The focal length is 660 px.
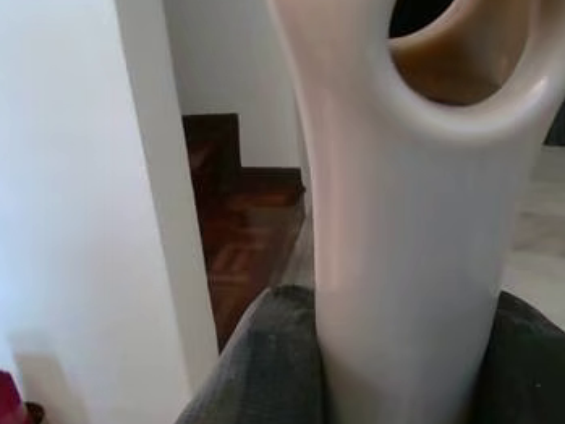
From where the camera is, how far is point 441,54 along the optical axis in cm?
6.7

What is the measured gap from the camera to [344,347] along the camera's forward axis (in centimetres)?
7.2

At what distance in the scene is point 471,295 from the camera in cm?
6.8

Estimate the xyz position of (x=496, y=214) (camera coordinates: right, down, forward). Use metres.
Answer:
(0.021, 0.000, 0.064)

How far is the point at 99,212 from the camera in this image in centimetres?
93.2

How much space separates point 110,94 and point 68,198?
16.3cm

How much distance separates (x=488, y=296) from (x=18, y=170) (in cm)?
94.2

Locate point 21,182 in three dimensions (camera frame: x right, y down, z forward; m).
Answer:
(-0.352, -0.039, 0.936)

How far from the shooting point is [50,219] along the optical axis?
95.1 cm

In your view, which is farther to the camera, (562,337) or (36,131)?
(36,131)

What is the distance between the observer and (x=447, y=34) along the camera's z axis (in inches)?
2.63

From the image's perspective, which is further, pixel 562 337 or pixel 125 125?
pixel 125 125

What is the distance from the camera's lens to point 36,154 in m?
0.916

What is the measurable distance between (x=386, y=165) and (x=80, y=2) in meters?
0.854

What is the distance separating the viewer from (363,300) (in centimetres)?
6.8

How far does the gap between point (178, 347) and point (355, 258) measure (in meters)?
0.968

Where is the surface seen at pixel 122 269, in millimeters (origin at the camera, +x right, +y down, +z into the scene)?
(-227, 84, 962)

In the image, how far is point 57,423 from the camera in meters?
1.120

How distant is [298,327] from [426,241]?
0.86 inches

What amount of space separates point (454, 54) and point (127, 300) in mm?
957
